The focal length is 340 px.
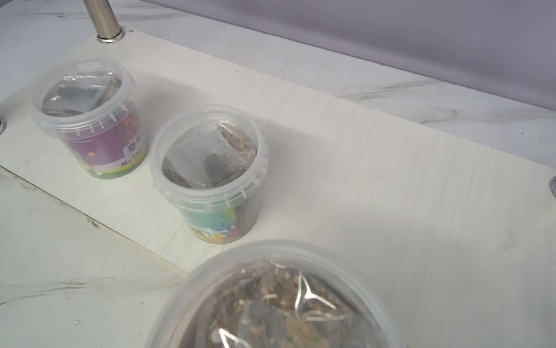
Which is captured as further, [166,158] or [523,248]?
[523,248]

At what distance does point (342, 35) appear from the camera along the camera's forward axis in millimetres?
494

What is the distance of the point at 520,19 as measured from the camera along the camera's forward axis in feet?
1.270

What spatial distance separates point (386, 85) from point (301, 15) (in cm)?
16.7

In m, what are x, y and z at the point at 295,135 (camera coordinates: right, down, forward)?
(0.014, -0.031, 0.293)

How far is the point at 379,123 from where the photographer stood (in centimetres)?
30.1

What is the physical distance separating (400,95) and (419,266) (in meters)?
0.250

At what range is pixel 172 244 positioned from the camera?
0.235m

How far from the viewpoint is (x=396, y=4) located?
433mm

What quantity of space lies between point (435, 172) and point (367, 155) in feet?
0.174

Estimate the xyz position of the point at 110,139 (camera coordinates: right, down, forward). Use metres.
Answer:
(-0.120, -0.023, 0.238)

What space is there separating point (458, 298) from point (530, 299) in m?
0.043

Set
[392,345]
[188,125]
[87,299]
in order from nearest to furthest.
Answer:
1. [392,345]
2. [188,125]
3. [87,299]

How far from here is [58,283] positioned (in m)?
0.282

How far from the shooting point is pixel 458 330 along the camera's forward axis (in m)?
0.201

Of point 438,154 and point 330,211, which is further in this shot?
point 438,154

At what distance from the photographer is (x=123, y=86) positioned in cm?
23.0

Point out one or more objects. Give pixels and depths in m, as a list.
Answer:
- seed container (273,342): 0.087 m
